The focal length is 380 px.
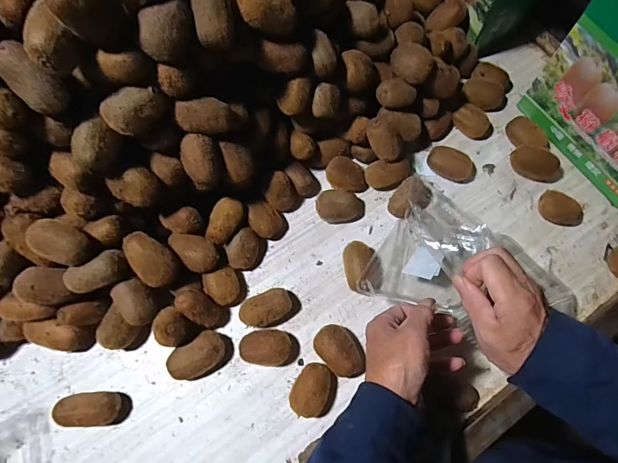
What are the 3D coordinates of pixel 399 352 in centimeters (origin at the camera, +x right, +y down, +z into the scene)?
(8.2, 10.8, 33.6)

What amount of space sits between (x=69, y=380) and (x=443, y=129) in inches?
24.34

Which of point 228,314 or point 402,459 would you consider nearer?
point 402,459

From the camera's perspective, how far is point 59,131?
411mm

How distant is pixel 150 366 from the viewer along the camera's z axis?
498 mm

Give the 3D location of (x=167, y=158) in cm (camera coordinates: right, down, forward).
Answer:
(-16.4, -8.5, 46.6)

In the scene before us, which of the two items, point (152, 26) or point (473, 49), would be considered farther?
point (473, 49)

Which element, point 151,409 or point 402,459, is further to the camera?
point 151,409

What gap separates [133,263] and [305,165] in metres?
0.259

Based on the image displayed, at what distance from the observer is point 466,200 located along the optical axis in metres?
0.559

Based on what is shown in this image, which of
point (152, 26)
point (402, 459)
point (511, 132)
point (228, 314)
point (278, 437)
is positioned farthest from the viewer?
point (511, 132)

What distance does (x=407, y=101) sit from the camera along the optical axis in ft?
1.724

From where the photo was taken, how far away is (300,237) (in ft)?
1.815

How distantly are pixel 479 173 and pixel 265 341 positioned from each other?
40.0 centimetres

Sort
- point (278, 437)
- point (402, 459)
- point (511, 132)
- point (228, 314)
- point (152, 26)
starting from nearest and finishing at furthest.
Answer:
point (402, 459)
point (152, 26)
point (278, 437)
point (228, 314)
point (511, 132)

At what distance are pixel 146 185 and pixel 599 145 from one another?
23.43 inches

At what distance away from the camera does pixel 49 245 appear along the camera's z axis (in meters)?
0.432

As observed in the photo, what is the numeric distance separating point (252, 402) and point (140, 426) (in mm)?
133

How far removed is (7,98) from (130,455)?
0.398 m

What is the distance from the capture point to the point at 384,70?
54.8cm

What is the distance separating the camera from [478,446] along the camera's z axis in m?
0.423

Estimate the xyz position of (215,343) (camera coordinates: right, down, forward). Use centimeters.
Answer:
(-11.1, 13.5, 47.4)

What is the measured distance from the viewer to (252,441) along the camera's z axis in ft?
1.514
